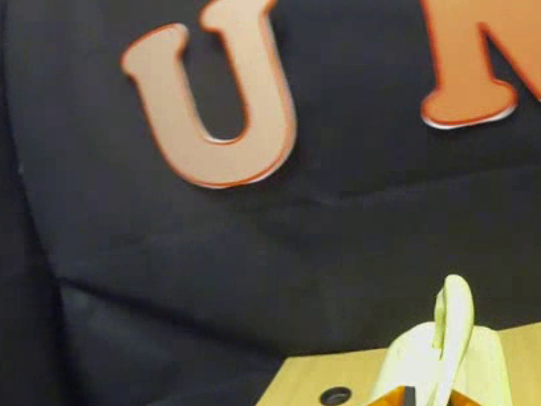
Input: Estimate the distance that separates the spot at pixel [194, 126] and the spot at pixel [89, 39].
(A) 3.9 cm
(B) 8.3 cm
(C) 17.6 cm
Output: C
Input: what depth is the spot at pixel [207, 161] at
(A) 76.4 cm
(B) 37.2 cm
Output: B
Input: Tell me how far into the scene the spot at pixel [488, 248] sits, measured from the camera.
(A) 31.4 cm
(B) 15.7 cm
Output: A
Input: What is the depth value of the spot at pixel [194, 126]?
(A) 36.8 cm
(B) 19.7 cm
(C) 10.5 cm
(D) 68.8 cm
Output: A
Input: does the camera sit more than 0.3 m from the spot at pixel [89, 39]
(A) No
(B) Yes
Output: B
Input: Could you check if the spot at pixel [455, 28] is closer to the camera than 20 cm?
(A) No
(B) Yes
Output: A
